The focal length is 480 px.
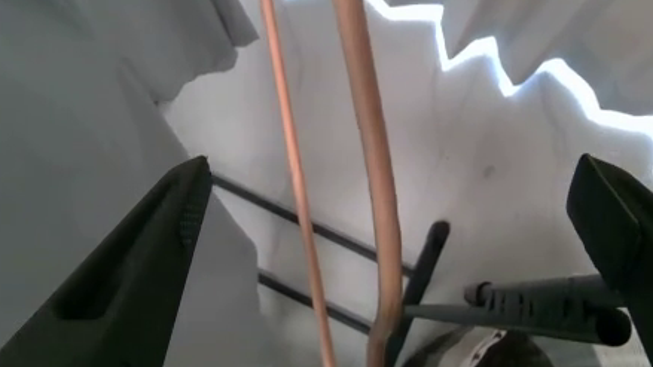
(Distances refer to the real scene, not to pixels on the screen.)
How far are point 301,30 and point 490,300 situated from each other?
832 mm

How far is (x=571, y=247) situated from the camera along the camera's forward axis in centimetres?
102.8

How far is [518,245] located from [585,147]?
28.5 centimetres

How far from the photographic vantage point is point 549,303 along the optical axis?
37.0cm

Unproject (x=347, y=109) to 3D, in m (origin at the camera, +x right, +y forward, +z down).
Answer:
(0.049, 1.102, -0.169)

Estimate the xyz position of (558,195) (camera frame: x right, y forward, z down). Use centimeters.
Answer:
(52.2, 105.7, 2.7)

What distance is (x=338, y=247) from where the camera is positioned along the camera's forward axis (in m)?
1.03

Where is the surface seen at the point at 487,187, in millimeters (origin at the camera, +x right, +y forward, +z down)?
(358, 1059, 10)

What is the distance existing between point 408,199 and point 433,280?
0.18 m

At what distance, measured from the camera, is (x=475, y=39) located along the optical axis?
1069mm

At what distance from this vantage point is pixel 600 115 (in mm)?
1083

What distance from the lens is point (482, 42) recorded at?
1.08 m

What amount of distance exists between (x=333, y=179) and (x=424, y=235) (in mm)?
231

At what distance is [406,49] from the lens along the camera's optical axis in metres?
1.13

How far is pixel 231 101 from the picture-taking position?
1.11m

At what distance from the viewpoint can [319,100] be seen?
110.5cm

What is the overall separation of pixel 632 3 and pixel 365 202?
62.8cm

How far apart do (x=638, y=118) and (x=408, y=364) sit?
2.498 feet
